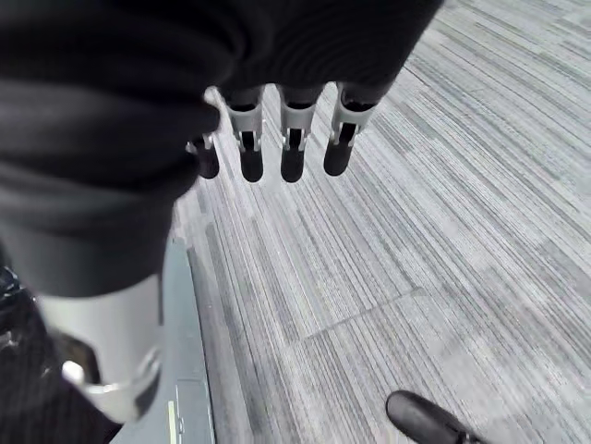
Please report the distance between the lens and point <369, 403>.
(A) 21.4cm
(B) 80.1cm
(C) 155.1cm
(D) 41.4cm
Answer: (D) 41.4cm
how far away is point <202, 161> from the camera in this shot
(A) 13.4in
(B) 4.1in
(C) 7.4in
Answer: (B) 4.1in
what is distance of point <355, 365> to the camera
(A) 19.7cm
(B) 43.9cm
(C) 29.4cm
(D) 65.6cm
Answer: (B) 43.9cm
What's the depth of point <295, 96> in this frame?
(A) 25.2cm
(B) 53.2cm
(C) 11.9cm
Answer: (C) 11.9cm
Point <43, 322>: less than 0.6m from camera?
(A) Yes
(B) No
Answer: (A) Yes
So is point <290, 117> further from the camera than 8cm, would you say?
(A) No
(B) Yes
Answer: (B) Yes
